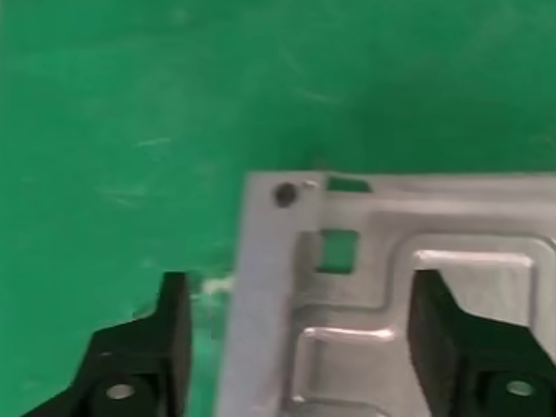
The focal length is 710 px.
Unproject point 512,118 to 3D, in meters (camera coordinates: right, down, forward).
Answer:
(0.070, -0.026, 0.219)

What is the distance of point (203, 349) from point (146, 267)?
0.037 m

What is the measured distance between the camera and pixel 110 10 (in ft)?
0.931

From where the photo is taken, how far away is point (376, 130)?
231 mm

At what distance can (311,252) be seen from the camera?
0.204 meters

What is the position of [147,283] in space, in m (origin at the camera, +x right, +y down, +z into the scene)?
(-0.044, 0.026, 0.237)

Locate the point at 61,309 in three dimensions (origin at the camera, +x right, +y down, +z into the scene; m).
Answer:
(-0.076, 0.036, 0.246)

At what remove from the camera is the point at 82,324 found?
24.1cm

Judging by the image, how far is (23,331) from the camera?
248 mm

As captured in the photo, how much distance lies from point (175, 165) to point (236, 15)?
60 millimetres

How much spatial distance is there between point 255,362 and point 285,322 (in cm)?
1.4

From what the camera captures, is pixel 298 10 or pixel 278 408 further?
pixel 298 10

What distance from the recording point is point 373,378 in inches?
7.36

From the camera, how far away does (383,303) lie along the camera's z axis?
7.65 inches

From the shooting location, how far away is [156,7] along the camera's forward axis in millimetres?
277

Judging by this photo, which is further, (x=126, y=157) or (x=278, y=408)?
(x=126, y=157)

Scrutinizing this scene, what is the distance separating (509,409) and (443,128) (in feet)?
0.415

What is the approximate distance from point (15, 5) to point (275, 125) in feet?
0.451

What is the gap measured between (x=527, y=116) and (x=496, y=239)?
0.047 meters

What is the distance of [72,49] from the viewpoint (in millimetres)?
283
